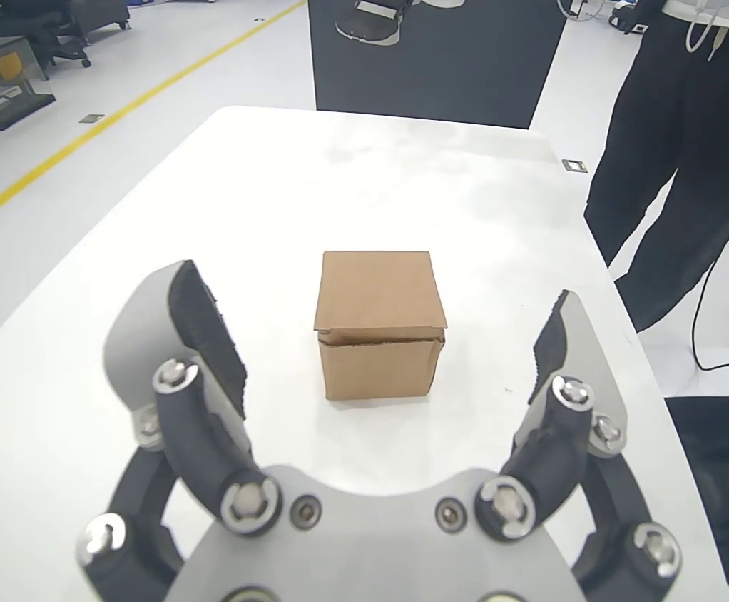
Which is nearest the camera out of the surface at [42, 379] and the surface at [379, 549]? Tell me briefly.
Pretty sure it's the surface at [379, 549].
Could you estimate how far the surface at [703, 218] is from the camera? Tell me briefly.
It's 653 mm away.
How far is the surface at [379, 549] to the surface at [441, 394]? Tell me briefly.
~234 mm
